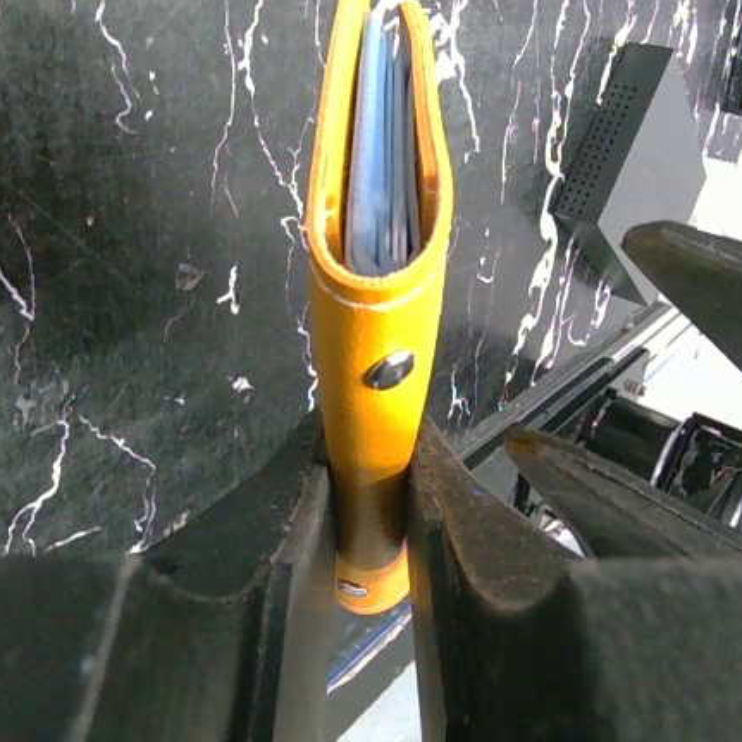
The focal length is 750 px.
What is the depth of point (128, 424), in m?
0.209
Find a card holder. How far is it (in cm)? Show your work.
Location: (376, 310)
Edge pixels: (311, 278), (441, 291)
Apparent size = √((441 - 311)² + (291 - 278)²) = 131 px
Actual size ≈ 1.6 cm
Depth = focal length · actual size / apparent size = 750 · 1.6 / 131 = 9.2 cm
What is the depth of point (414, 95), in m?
0.101
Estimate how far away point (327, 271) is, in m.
0.083
